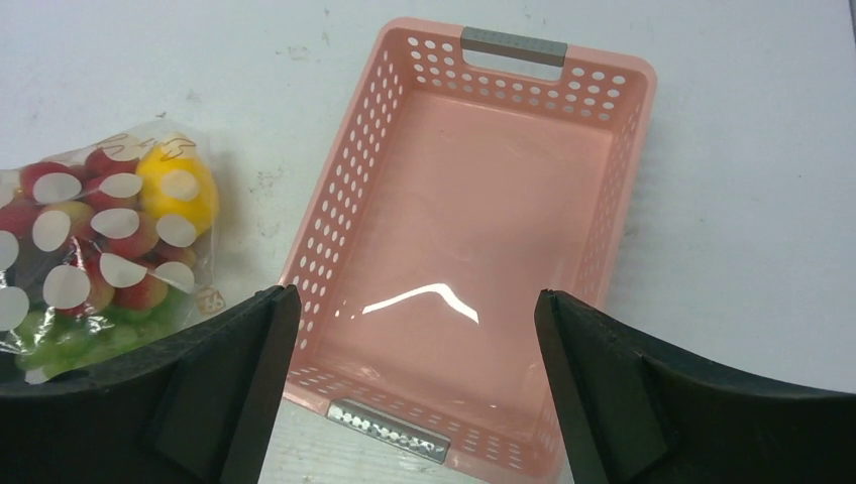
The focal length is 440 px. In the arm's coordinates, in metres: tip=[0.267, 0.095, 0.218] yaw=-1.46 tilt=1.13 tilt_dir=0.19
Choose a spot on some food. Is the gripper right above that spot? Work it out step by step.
Food: pixel (105, 219)
Going straight down, the gripper lands at: (464, 329)
Offset right in the image ≈ -0.247 m
Offset up in the image ≈ 0.074 m
Image right, in the arm's axes = (cos(yaw), sin(yaw)) = (cos(-1.46), sin(-1.46)) = (0.111, -0.994)
Image up, in the arm's axes = (-sin(yaw), cos(yaw)) = (0.994, 0.111)
Move = offset right · image right + offset up · image up = -0.247 · (0.111, -0.994) + 0.074 · (0.994, 0.111) = (0.046, 0.254) m
Target = tip + move = (0.267, 0.095) + (0.046, 0.254) = (0.313, 0.349) m
Length of the move = √(0.046² + 0.254²) = 0.258 m
Lined up (within 0.02 m)? 0.258 ≥ 0.02, so no
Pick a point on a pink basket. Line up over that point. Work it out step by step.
Pink basket: pixel (470, 199)
Going straight down, the gripper lands at: (464, 329)
Offset right in the image ≈ 0.009 m
Offset up in the image ≈ 0.113 m
Image right, in the arm's axes = (cos(yaw), sin(yaw)) = (cos(-1.46), sin(-1.46)) = (0.111, -0.994)
Image up, in the arm's axes = (-sin(yaw), cos(yaw)) = (0.994, 0.111)
Move = offset right · image right + offset up · image up = 0.009 · (0.111, -0.994) + 0.113 · (0.994, 0.111) = (0.113, 0.004) m
Target = tip + move = (0.267, 0.095) + (0.113, 0.004) = (0.380, 0.099) m
Length of the move = √(0.113² + 0.004²) = 0.113 m
Lined up before the move (within 0.02 m)? 0.113 ≥ 0.02, so no
